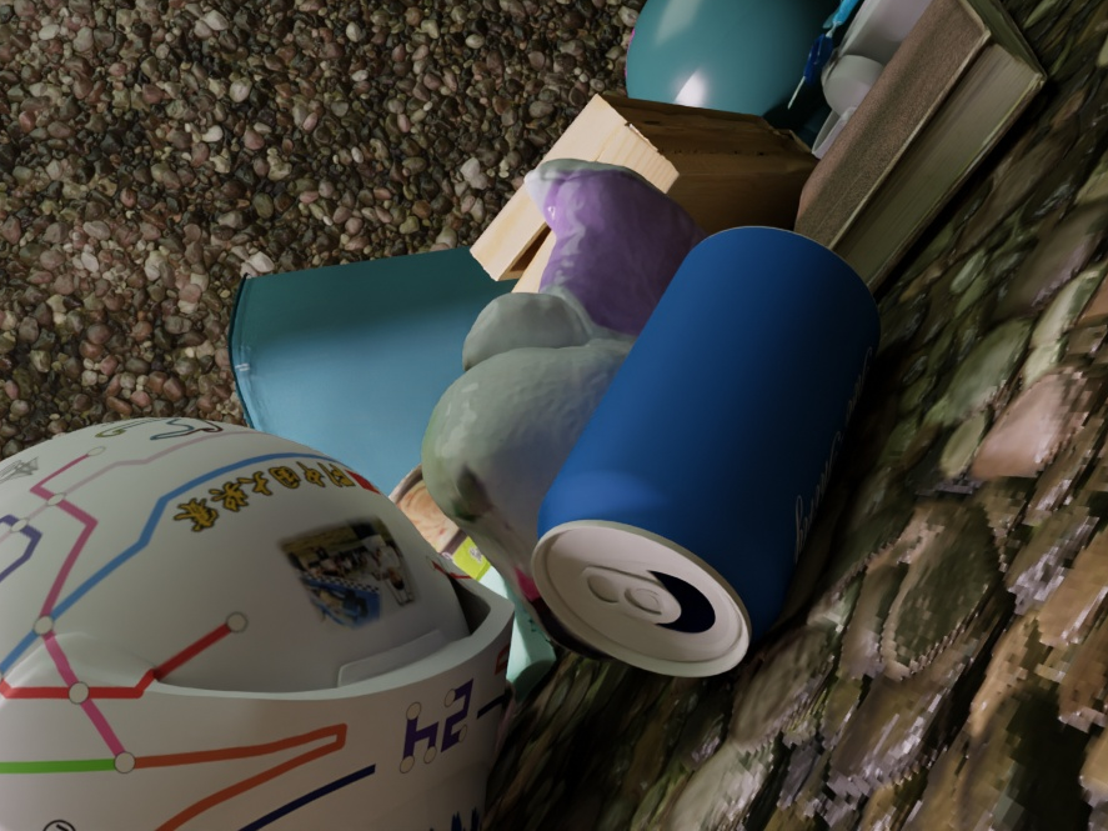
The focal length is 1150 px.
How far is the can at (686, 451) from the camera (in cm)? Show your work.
Endpoints: (779, 228), (623, 661)
Actual size ≈ 15.3 cm
Apparent size = √((779 − 623)² + (661 − 228)²) = 460 px
Distance = focal length × actual size ÷ apparent size = 1150 × 15.3 ÷ 460 = 38.2 cm
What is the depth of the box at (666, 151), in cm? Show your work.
Endpoints: (471, 248), (815, 160)
Actual size ≈ 22.4 cm
Apparent size = √((815 − 471)² + (248 − 160)²) = 355 px
Distance = focal length × actual size ÷ apparent size = 1150 × 22.4 ÷ 355 = 72.6 cm
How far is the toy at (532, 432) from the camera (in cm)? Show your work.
Endpoints: (649, 182), (541, 626)
Actual size ≈ 19.2 cm
Apparent size = √((649 − 541)² + (626 − 182)²) = 457 px
Distance = focal length × actual size ÷ apparent size = 1150 × 19.2 ÷ 457 = 48.3 cm
